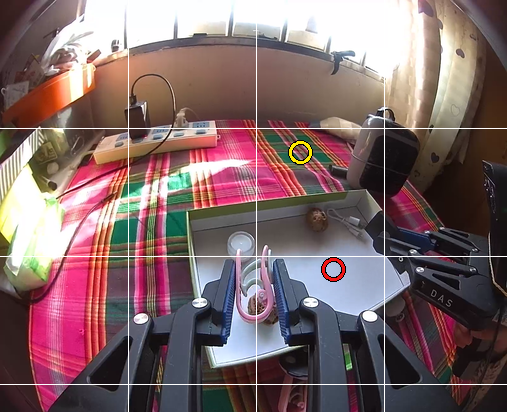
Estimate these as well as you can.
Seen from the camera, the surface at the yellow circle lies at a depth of 14.4 inches.
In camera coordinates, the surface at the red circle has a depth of 7.9 inches.
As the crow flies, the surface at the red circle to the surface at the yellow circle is 9.8 inches.
